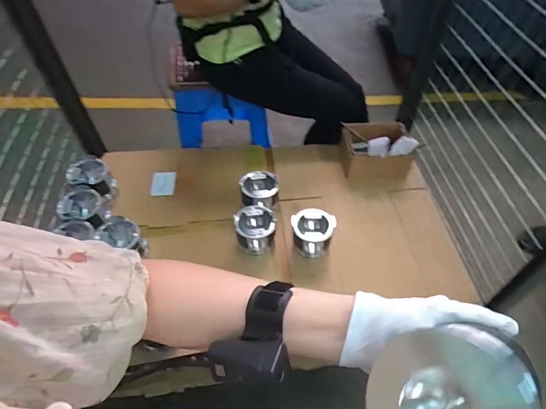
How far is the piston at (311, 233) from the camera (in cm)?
90.3
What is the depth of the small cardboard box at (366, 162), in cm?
111.2
